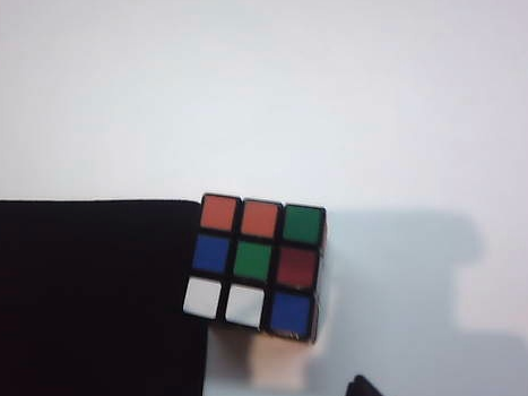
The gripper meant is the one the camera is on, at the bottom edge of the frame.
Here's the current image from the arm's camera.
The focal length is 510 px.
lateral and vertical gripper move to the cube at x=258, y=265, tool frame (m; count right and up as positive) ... [0.029, -0.064]
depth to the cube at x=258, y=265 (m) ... 0.227
